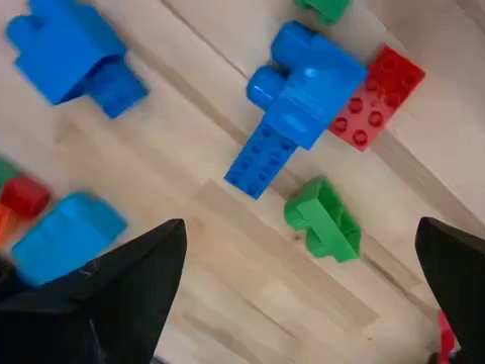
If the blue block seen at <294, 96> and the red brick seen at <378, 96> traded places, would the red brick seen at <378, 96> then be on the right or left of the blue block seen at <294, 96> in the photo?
left
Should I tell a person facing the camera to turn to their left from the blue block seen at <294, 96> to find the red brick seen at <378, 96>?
yes
